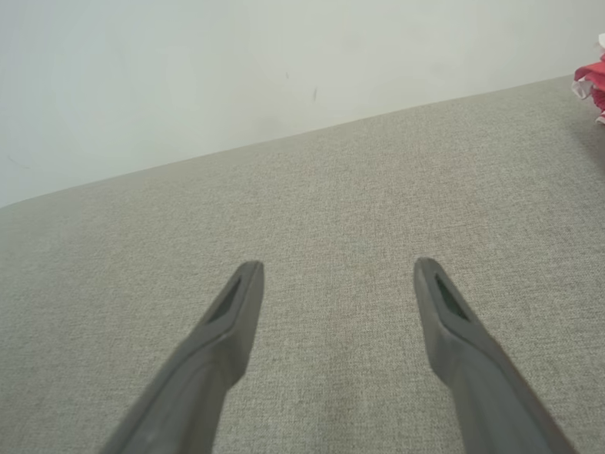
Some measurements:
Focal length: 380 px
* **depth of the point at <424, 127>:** 0.35 meters
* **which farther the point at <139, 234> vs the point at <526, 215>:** The point at <139, 234>
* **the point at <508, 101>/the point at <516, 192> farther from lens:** The point at <508, 101>
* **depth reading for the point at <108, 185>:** 0.49 meters
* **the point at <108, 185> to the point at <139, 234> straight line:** 0.19 meters
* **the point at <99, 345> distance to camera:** 0.24 meters
